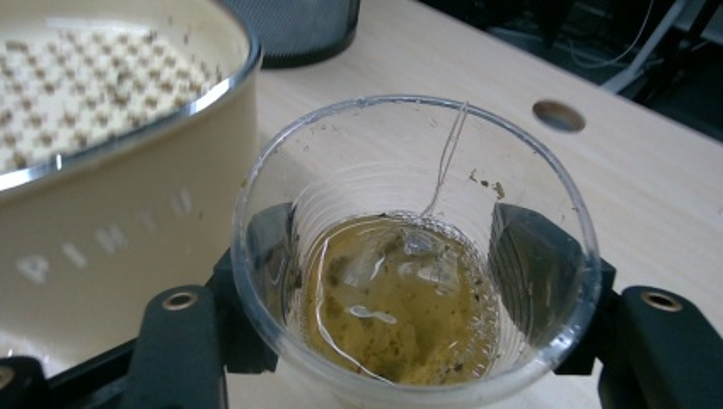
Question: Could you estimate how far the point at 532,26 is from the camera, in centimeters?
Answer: about 189.6 cm

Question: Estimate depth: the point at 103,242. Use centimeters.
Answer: about 11.5 cm

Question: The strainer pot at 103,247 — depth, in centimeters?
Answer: about 11.6 cm

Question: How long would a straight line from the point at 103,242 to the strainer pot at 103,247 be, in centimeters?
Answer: about 0.2 cm

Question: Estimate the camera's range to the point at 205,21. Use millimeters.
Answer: about 163 mm

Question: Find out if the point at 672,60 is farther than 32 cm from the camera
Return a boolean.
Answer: true

